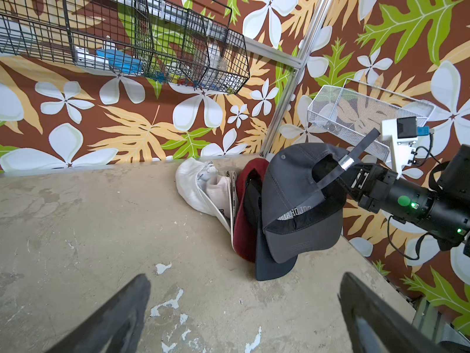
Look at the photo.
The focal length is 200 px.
**The strap at (337, 172) right of the gripper?**
yes

**Which way should I jog the tool to line it up with the grey baseball cap at (296, 197), left or right?**
right

